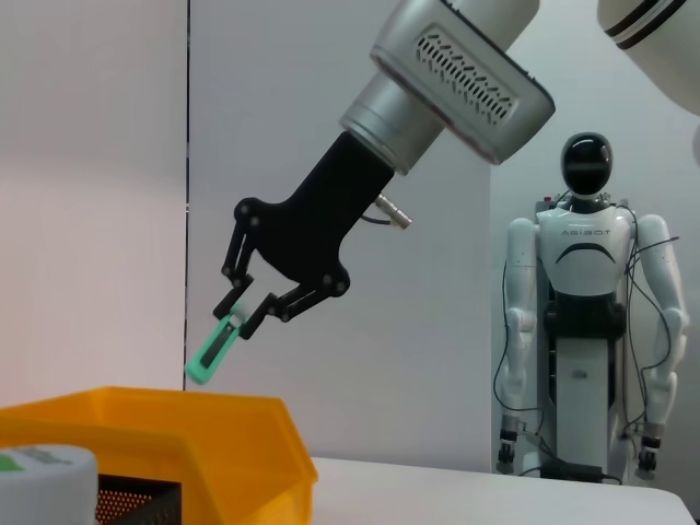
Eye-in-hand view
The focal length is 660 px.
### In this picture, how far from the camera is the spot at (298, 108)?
2.8 feet

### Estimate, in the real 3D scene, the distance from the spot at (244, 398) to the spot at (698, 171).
8.0 feet

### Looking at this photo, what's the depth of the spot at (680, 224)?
8.2 feet

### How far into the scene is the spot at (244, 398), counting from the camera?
1.8 feet

